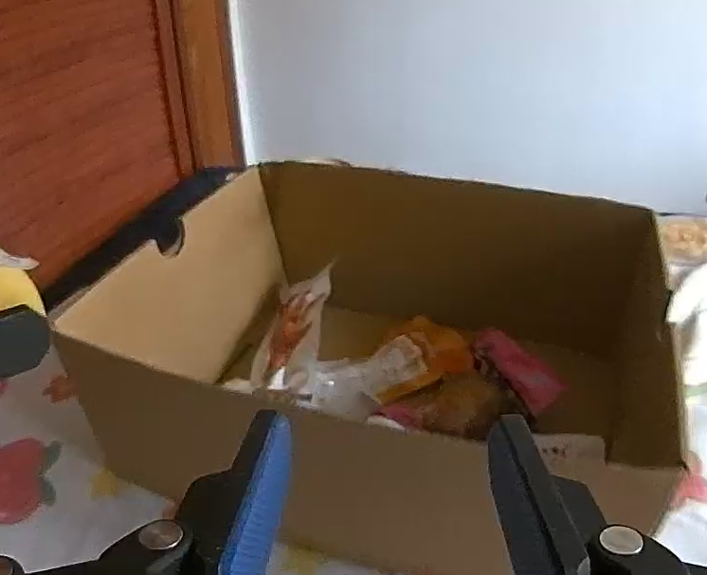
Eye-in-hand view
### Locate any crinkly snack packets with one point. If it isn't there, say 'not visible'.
<404, 377>

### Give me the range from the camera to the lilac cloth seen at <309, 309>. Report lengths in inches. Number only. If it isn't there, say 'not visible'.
not visible

